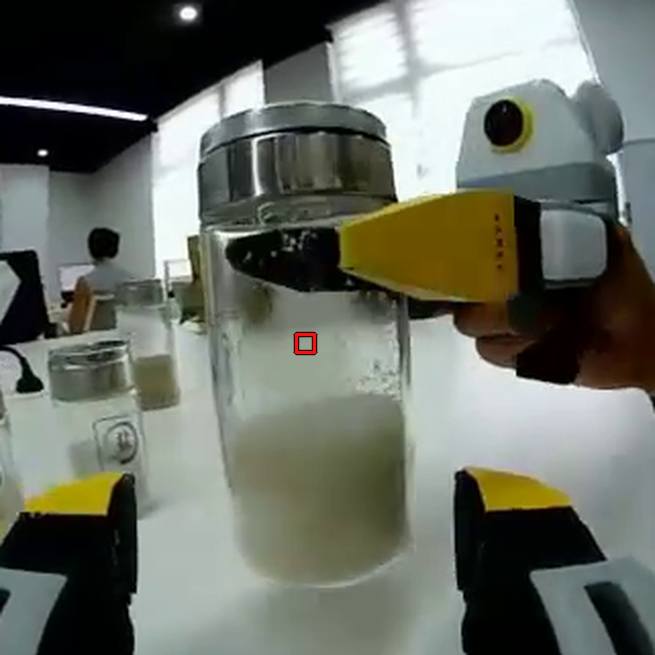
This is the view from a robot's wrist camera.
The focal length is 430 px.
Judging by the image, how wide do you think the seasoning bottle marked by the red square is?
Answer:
~4.7 cm
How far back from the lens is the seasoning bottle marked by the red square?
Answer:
~9.1 cm
